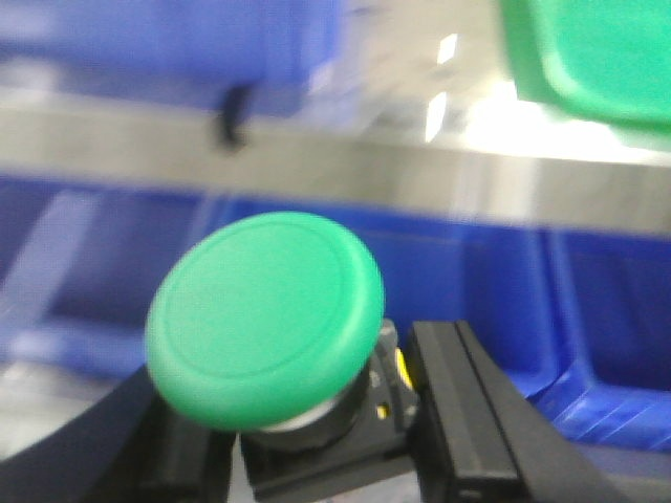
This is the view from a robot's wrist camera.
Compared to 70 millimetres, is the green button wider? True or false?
false
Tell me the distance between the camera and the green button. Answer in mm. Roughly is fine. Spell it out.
eighty-two millimetres
